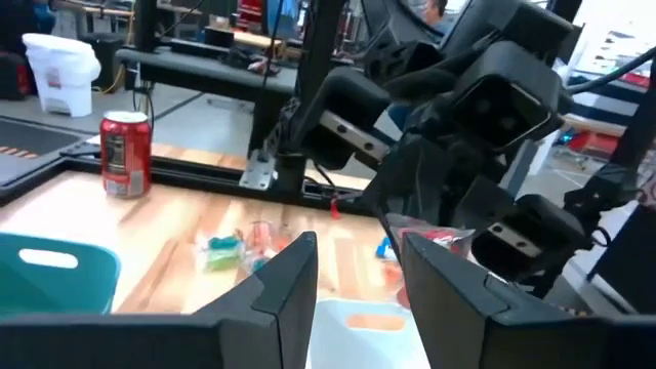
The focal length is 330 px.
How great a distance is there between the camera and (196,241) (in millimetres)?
448

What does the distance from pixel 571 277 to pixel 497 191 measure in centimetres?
267.8

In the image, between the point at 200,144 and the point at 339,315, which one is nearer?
the point at 339,315

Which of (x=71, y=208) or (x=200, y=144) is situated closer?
(x=71, y=208)

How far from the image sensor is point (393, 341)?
1.023 feet

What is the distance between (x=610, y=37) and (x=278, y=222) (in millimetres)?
4868

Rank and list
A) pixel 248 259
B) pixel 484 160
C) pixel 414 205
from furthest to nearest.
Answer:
pixel 248 259
pixel 484 160
pixel 414 205

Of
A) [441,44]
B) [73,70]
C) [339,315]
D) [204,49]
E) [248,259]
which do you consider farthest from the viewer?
[73,70]

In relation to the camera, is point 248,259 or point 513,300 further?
point 248,259

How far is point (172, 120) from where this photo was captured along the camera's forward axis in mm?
3357

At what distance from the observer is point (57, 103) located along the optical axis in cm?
305.7

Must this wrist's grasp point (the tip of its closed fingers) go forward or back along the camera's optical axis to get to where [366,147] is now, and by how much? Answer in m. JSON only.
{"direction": "forward", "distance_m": 0.098}

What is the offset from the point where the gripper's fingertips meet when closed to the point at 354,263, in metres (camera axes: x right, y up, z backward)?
(0.023, -0.091, -0.371)

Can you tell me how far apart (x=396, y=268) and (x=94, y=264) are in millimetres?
369

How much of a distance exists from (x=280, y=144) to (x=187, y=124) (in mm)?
3162

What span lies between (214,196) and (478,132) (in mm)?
472

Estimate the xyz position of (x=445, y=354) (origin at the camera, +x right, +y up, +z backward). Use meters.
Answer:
(0.026, -0.038, -0.076)

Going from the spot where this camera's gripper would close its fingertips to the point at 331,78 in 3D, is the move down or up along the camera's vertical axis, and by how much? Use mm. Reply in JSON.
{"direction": "up", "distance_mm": 80}

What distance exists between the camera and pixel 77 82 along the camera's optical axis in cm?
300.6

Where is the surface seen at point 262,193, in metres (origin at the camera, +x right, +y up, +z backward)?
(-0.121, -0.010, -0.591)

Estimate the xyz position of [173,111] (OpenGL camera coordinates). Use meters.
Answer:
(-1.692, 0.822, -3.556)

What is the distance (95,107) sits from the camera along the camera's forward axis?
3319 mm

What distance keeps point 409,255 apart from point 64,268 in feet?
1.08

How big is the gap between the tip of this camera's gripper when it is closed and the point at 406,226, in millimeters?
68

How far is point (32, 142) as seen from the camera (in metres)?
2.48

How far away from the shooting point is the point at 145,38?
2.845 ft

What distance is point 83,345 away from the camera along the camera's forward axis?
0.04m
